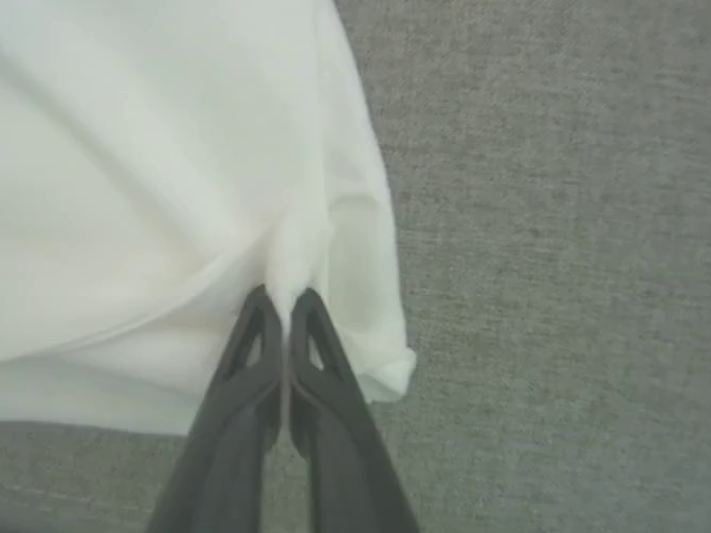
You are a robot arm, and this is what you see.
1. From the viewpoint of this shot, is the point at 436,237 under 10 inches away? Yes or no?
Yes.
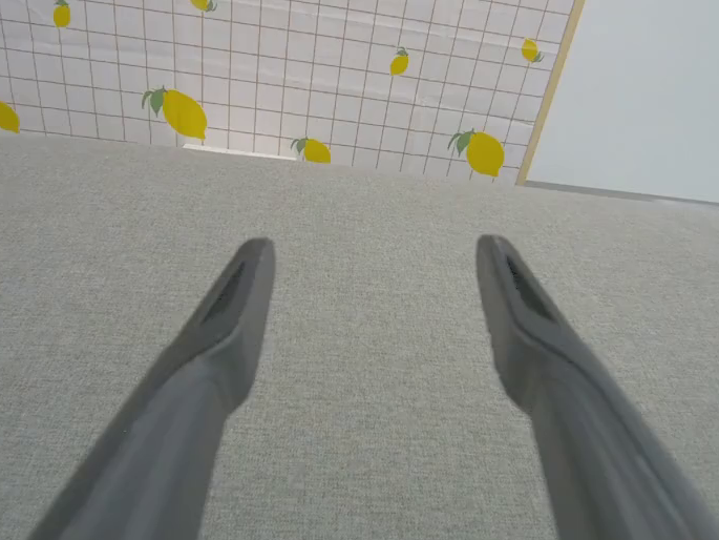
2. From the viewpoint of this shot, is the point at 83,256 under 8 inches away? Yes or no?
No.
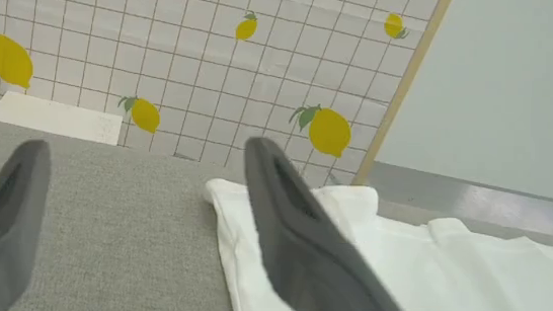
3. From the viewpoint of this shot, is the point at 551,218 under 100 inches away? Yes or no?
Yes.
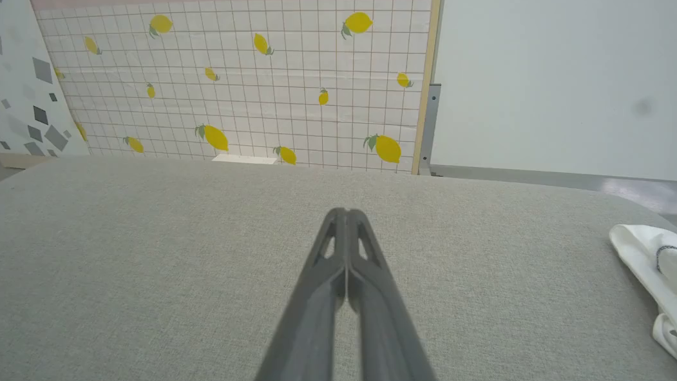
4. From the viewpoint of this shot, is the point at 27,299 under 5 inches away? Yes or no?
No.
